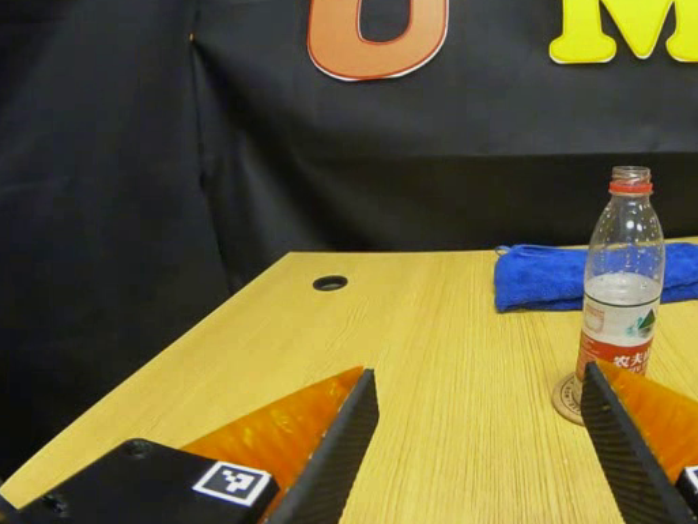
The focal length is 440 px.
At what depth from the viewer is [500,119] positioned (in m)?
0.610

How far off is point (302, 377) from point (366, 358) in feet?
0.235

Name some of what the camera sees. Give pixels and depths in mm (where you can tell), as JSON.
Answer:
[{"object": "round coaster", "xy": [568, 402], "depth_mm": 308}, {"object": "clear water bottle", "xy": [621, 282]}, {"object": "wooden table", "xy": [434, 513], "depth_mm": 238}]

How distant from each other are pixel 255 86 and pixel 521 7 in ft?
1.687

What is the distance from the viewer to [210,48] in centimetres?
77.0

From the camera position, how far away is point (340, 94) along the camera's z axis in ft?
2.339

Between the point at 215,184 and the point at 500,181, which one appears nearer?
the point at 500,181

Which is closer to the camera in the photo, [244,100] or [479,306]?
[479,306]

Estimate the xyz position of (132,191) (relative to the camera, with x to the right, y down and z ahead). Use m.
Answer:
(-0.418, -0.126, 0.745)

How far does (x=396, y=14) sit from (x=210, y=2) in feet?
1.407

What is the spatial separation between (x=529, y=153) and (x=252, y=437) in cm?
63.0

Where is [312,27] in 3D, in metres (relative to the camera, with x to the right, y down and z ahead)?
(-0.097, -0.476, 0.700)

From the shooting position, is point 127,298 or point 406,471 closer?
point 406,471

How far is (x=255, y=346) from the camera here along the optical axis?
0.494 metres

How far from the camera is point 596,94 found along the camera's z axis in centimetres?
53.1

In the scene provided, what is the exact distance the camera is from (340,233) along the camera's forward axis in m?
0.825

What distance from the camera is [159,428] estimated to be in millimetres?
349

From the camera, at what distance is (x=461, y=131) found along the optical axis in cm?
64.3
